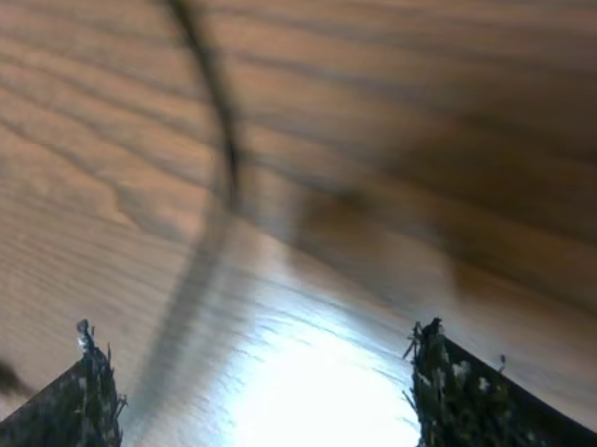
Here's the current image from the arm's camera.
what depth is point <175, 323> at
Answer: 15.1 cm.
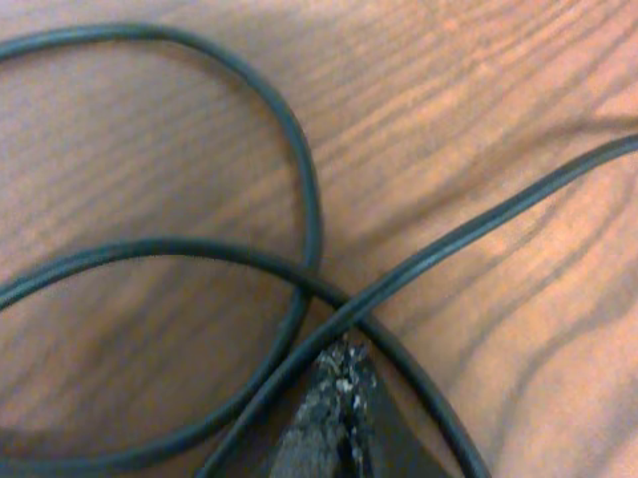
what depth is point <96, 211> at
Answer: 11.9 cm.
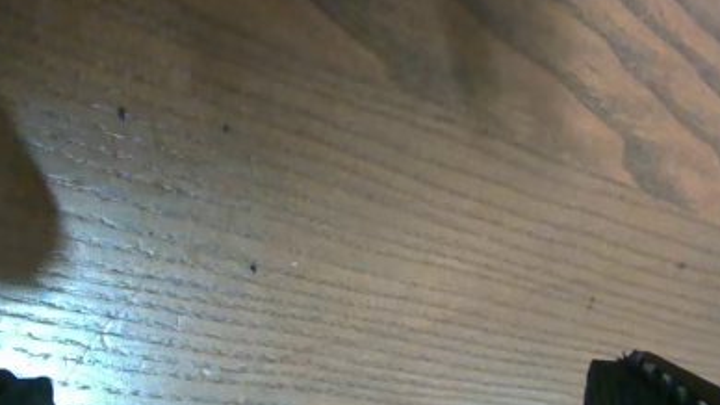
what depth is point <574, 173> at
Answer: 16.6 cm.
